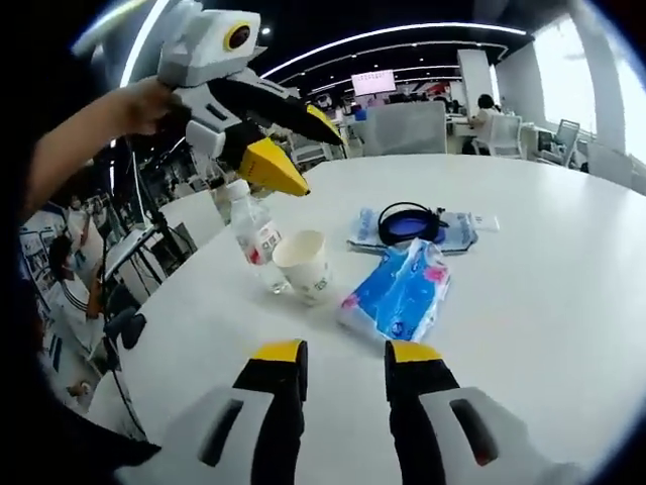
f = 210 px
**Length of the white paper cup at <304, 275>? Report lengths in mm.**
It's 100 millimetres long.

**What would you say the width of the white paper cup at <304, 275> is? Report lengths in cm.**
5.8 centimetres wide.

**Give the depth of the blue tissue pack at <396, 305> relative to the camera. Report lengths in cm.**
The blue tissue pack at <396, 305> sits about 23.2 centimetres away.

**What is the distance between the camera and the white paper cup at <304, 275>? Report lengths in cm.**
25.3 centimetres.

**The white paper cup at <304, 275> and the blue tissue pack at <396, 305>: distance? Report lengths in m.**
Roughly 0.114 metres.

